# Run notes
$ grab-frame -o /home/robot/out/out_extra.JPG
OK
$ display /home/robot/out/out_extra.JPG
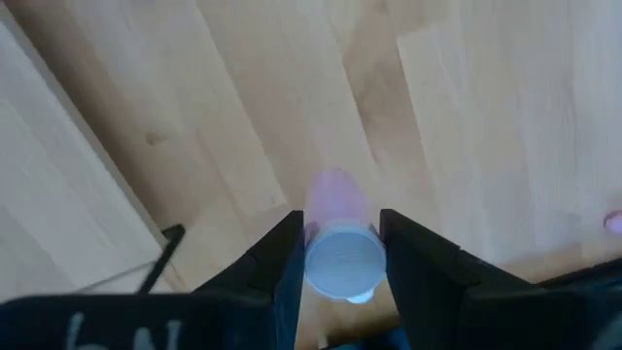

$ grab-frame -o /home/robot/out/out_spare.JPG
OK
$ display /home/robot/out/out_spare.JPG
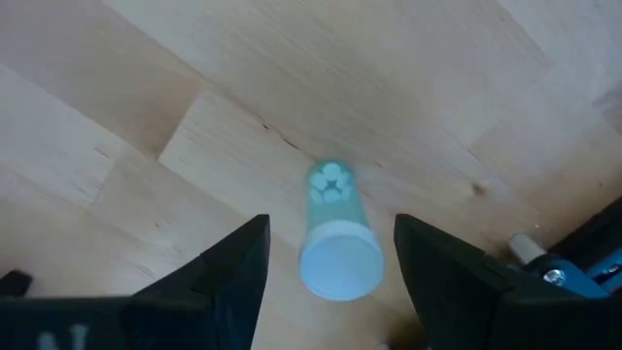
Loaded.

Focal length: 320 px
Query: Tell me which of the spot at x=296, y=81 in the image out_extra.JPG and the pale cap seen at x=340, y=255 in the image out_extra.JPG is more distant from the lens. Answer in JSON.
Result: {"estimate": "spot at x=296, y=81 in the image out_extra.JPG"}
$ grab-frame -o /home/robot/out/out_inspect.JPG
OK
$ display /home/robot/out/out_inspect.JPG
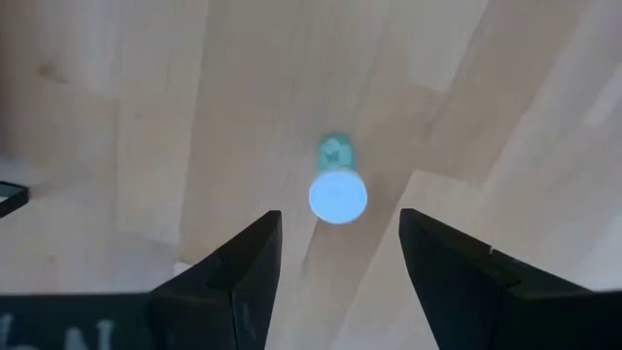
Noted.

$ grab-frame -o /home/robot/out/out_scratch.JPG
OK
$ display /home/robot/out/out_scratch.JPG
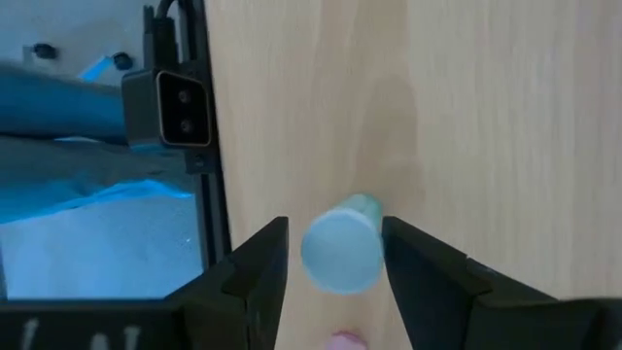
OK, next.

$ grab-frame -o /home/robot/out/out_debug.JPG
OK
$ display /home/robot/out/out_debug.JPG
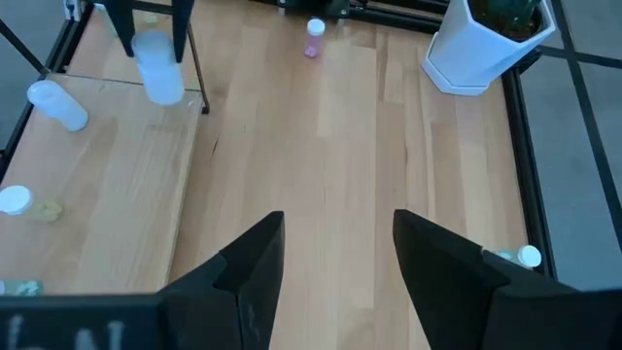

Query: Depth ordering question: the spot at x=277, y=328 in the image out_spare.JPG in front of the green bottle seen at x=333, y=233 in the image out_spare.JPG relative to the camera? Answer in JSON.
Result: {"estimate": false}
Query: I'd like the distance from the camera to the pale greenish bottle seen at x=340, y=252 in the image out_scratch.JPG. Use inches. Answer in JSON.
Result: {"estimate_in": 3.4}
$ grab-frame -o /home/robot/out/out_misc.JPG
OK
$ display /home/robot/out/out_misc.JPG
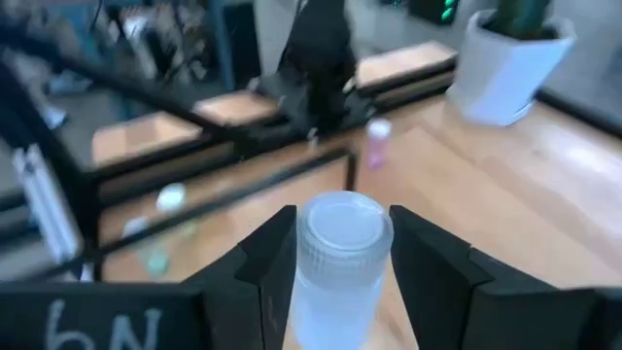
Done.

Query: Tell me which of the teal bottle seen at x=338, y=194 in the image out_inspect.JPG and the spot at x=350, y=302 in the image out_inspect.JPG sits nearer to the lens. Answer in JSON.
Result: {"estimate": "teal bottle seen at x=338, y=194 in the image out_inspect.JPG"}
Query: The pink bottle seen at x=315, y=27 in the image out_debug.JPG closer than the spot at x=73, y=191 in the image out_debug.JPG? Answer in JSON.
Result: {"estimate": false}
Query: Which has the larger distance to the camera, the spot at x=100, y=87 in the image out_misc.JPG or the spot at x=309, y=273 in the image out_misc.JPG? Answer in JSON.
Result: {"estimate": "spot at x=100, y=87 in the image out_misc.JPG"}
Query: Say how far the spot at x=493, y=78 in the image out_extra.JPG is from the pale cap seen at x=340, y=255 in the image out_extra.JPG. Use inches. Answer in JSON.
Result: {"estimate_in": 10.3}
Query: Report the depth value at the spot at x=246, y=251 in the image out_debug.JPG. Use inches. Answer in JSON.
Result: {"estimate_in": 3.0}
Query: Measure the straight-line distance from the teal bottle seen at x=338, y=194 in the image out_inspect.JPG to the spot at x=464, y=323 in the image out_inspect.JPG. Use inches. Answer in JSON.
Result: {"estimate_in": 3.0}
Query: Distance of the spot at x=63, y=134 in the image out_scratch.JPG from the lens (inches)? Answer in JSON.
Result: {"estimate_in": 27.9}
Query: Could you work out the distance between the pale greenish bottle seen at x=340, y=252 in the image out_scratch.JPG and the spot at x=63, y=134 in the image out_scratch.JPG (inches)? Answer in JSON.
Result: {"estimate_in": 33.5}
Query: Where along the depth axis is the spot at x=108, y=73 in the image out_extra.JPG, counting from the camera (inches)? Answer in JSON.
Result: {"estimate_in": 10.3}
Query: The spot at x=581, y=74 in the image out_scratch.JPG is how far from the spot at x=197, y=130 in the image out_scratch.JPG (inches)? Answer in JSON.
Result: {"estimate_in": 7.7}
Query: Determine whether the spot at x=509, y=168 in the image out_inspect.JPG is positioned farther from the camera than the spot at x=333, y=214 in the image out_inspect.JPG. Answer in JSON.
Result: {"estimate": true}
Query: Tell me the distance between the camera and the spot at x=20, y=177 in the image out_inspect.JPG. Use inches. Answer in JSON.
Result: {"estimate_in": 8.5}
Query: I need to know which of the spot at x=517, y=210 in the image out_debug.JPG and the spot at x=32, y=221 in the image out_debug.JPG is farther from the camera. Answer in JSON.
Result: {"estimate": "spot at x=517, y=210 in the image out_debug.JPG"}
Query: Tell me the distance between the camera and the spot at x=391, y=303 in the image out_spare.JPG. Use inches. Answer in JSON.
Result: {"estimate_in": 7.2}
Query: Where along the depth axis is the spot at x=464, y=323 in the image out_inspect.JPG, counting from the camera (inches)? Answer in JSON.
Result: {"estimate_in": 2.7}
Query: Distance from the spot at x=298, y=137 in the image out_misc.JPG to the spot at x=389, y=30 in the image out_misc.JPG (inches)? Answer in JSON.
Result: {"estimate_in": 125.1}
